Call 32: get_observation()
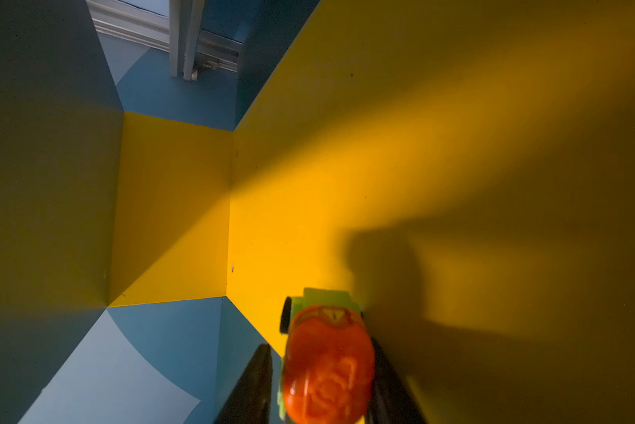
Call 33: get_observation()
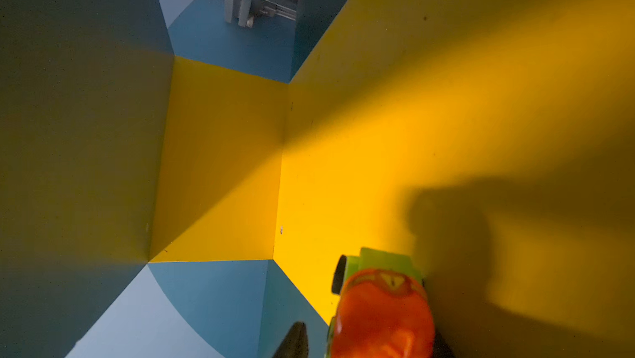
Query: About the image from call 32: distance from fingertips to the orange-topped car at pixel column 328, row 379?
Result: Roughly 0.029 m.
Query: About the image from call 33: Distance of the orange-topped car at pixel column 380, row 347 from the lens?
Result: Roughly 0.068 m.
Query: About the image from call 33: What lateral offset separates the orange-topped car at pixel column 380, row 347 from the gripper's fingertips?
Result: My estimate is 0.007 m to the right.
